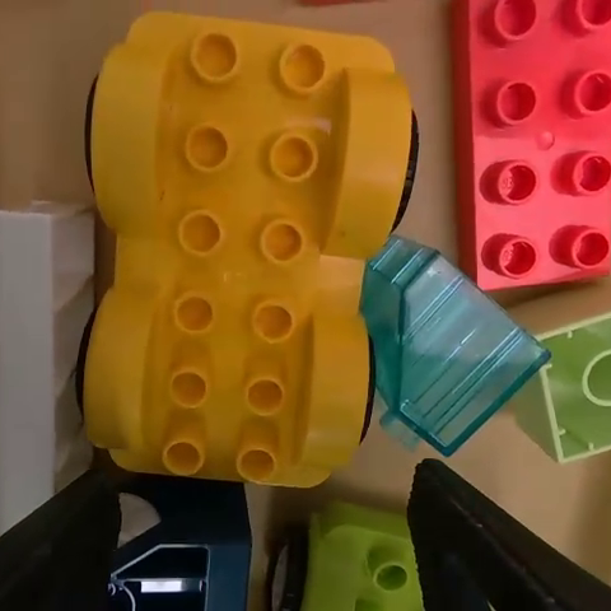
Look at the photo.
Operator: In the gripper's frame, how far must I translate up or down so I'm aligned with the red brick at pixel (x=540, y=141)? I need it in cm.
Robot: up by 5.8
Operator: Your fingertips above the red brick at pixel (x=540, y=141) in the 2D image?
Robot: no
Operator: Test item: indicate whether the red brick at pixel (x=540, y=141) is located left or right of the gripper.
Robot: right
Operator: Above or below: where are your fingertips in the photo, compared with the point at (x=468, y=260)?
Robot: below
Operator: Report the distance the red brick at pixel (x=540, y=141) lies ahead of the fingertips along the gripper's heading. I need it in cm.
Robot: 4.4
